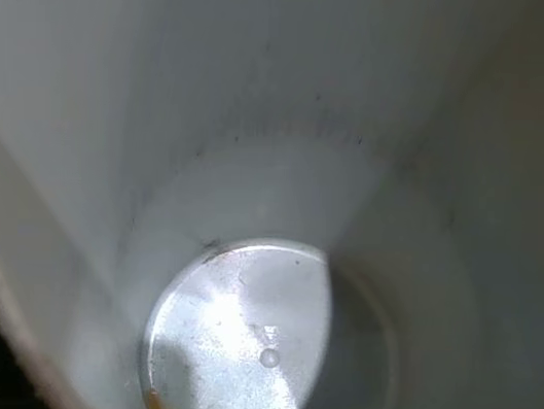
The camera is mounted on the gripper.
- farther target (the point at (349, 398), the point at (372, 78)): the point at (349, 398)
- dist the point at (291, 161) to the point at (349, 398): 5.2 cm
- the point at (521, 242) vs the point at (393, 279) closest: the point at (521, 242)
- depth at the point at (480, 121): 10.4 cm
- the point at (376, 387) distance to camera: 14.1 cm
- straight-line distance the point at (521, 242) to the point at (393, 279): 4.0 cm
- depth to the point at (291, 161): 13.0 cm
